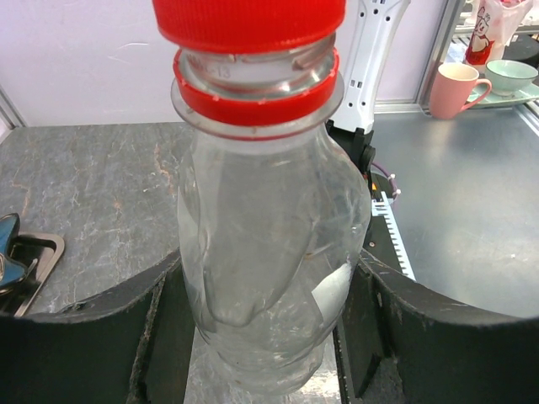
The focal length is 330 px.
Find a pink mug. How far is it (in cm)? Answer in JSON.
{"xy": [456, 80], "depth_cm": 69.0}
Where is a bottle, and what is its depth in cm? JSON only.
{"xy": [274, 199], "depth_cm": 7.7}
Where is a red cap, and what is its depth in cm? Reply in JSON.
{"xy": [244, 25], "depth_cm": 5.3}
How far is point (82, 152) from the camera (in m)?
0.719
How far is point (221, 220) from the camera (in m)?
0.078
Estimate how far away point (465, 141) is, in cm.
71.1
